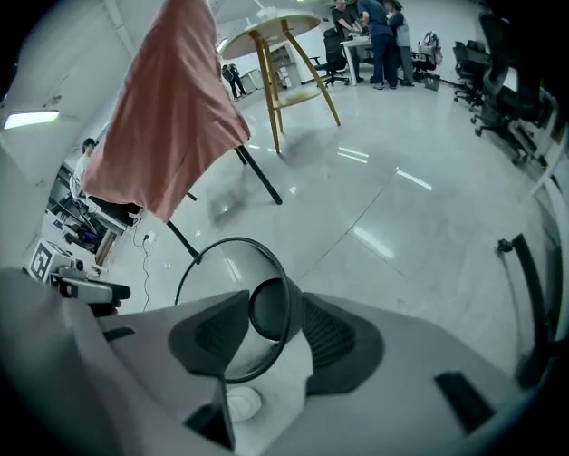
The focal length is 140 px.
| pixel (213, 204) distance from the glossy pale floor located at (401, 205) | 99 cm |
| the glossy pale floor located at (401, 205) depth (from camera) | 42 cm |
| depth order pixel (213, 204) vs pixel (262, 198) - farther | Pixel (213, 204) |
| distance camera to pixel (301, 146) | 83 cm |
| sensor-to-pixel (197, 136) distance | 32 cm |
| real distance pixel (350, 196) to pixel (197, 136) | 58 cm |
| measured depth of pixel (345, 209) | 49 cm |
